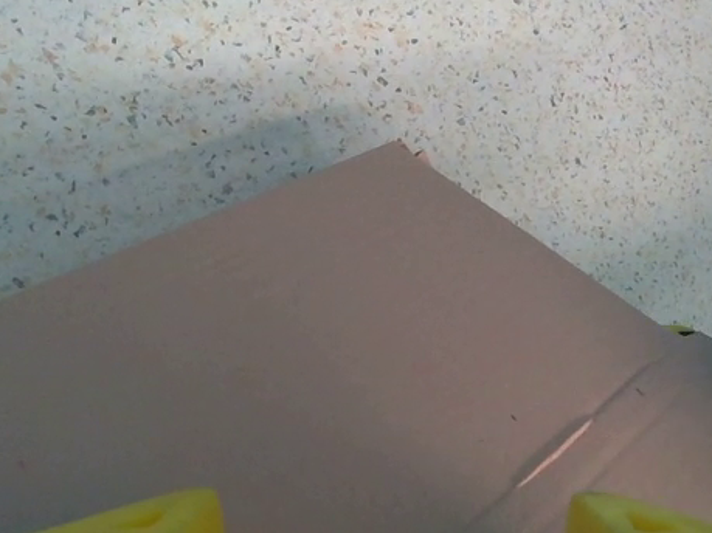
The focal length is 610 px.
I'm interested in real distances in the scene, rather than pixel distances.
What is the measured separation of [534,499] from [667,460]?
34mm

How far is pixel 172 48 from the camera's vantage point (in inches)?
8.27

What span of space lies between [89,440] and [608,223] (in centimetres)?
26.1

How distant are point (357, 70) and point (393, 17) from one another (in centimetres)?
3.4

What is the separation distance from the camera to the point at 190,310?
0.450 ft

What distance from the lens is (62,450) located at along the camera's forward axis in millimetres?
112

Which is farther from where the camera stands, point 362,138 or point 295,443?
point 362,138

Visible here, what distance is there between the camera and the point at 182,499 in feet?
0.274

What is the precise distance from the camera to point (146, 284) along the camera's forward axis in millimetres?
142

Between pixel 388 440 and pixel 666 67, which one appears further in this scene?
pixel 666 67

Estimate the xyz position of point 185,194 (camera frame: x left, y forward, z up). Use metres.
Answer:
(0.055, 0.201, 0.023)

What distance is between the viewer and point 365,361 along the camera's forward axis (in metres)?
0.131

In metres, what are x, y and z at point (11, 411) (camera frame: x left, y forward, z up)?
(0.066, 0.117, -0.028)

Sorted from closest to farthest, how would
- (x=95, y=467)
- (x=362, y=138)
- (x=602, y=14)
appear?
(x=95, y=467) < (x=362, y=138) < (x=602, y=14)

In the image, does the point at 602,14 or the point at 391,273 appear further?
the point at 602,14

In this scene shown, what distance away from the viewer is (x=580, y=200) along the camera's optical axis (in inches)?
11.46

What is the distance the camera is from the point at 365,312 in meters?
0.141

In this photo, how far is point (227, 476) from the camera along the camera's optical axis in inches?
4.32

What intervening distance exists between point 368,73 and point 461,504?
0.183 meters

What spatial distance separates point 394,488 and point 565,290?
0.072 meters

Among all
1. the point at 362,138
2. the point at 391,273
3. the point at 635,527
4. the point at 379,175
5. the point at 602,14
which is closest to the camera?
the point at 635,527

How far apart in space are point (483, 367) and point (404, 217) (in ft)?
0.169

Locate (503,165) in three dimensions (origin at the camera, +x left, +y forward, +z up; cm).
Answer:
(-6.6, 27.2, 4.5)
